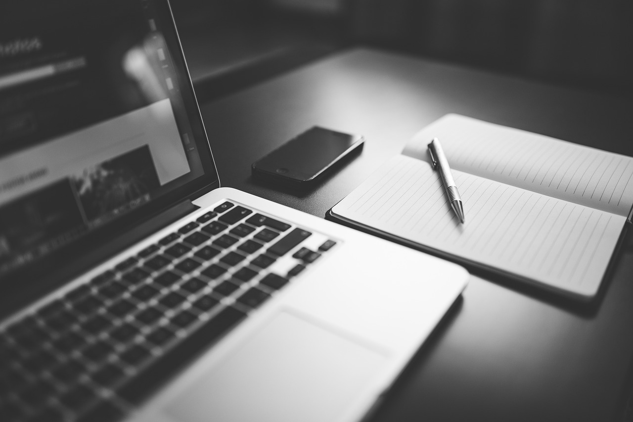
- What does the lined notebook page at 486,223 measure lengthwise? Tell me briefly.
- close to 19.0 cm
- Which of the two, the black smartphone at 307,155 or the lined notebook page at 486,223, is further from the camera? Answer in a sentence.
- The black smartphone lies farther out.
- I'm trying to figure out if the pen at 446,177 or the spacebar key at 178,356 is closer to the camera. Which? Answer in a sentence.
- Pretty sure it's the spacebar key.
